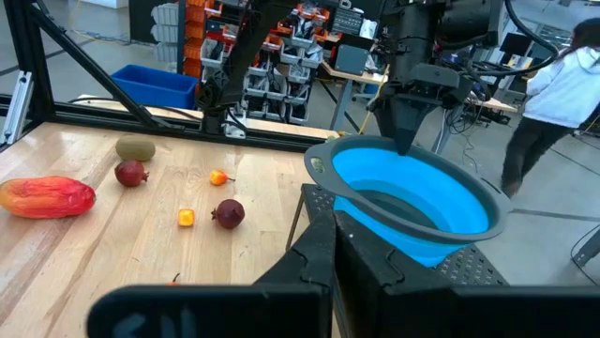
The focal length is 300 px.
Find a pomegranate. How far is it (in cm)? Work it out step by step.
Pixel: (228, 214)
Edges: (219, 204), (239, 224)
Size in the image = sqrt((239 - 219)^2 + (224 - 204)^2) = 28 px
Actual size ≈ 4.7 cm
Depth = focal length * actual size / size in the image = 300 * 4.7 / 28 = 50.4 cm
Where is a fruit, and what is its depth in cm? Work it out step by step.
Pixel: (54, 196)
Edges: (47, 176), (47, 218)
Size in the image = 218 - 176 = 42 px
Actual size ≈ 6.0 cm
Depth = focal length * actual size / size in the image = 300 * 6.0 / 42 = 42.9 cm
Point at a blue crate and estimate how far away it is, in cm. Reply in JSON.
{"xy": [157, 87], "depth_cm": 219.3}
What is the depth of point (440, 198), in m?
0.400
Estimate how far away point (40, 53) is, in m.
0.616
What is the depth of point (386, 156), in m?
0.424
